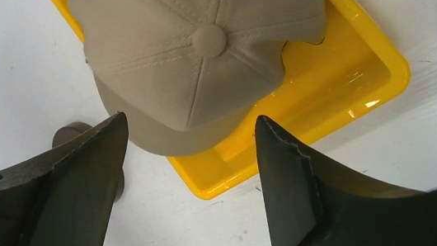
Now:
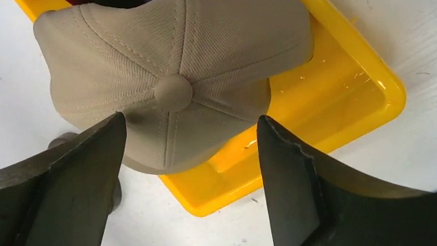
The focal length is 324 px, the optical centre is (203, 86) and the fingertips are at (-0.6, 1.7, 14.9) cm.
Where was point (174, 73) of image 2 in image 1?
[210, 23]
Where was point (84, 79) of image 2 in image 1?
[126, 29]
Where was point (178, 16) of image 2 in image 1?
out of view
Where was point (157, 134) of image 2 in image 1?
[188, 82]
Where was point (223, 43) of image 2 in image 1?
[253, 2]
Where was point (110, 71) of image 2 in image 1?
[152, 20]
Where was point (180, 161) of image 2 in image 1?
[202, 121]
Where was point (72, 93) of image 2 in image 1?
[113, 45]
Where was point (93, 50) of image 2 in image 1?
[138, 1]
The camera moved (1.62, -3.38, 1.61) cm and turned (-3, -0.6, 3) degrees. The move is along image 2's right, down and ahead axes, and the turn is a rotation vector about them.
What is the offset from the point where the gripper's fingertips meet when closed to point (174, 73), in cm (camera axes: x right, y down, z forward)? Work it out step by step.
Same point in image 1: (210, 23)
Lens distortion: small
With the camera's turn undone = (210, 23) rotated by (3, 0.6, -3) degrees = (210, 5)
Parallax in y = 5 − 73 = -68 px
Pixels from centre = 5 − 86 = -81 px
Depth = (focal length × move down − pixels from centre × move ahead) ÷ parallax = (324 × (-3.38) − (-81) × 1.61) ÷ (-68) = (-1095.12 − (-130.41)) ÷ (-68) = -964.71 ÷ (-68) = 14.2 cm
Right of the camera = (x − centre x) × depth ÷ focal length = (174 − 203) × 14.2 ÷ 324 = -1.3 cm
Down from the camera = (y − centre y) × depth ÷ focal length = (73 − 86) × 14.2 ÷ 324 = -0.6 cm
From the fingertips = (right, down, depth) − fingertips = (-1.3, -0.6, 14.2) − (-0.6, 1.7, 14.9) = (-0.7, -2.3, -0.7) cm
Between the fingers? no
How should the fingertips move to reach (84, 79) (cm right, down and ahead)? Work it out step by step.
Same point in image 1: (126, 29)
Lens distortion: small
With the camera's turn undone = (126, 29) rotated by (3, 0.6, -3) degrees = (125, 16)
Parallax in y = 16 − 79 = -63 px
Pixels from centre = 16 − 86 = -70 px
Depth = (focal length × move down − pixels from centre × move ahead) ÷ parallax = (324 × (-3.38) − (-70) × 1.61) ÷ (-63) = (-1095.12 − (-112.7)) ÷ (-63) = -982.42 ÷ (-63) = 15.6 cm
Right of the camera = (x − centre x) × depth ÷ focal length = (84 − 203) × 15.6 ÷ 324 = -5.7 cm
Down from the camera = (y − centre y) × depth ÷ focal length = (79 − 86) × 15.6 ÷ 324 = -0.3 cm
From the fingertips = (right, down, depth) − fingertips = (-5.7, -0.3, 15.6) − (-0.6, 1.7, 14.9) = (-5.1, -2.0, 0.7) cm
Between the fingers? no
